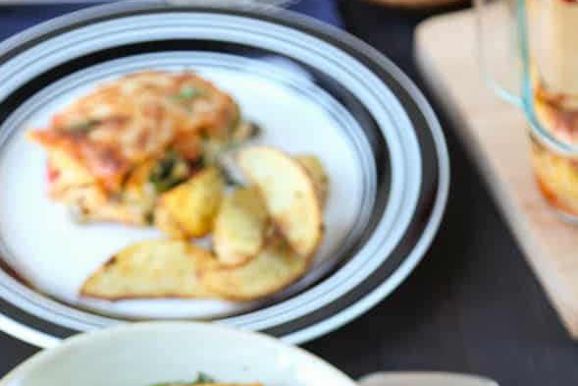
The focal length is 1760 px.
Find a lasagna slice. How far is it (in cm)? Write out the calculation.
Pixel: (134, 142)
Edge pixels: (48, 183), (230, 96)
Apparent span = √((230 − 48)² + (183 − 96)²) = 202 px
Actual span ≈ 10.4 cm
Depth = focal length × actual span ÷ apparent span = 1760 × 10.4 ÷ 202 = 90.6 cm
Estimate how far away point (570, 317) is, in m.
0.850
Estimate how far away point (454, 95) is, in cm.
96.4
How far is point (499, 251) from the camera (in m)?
0.896
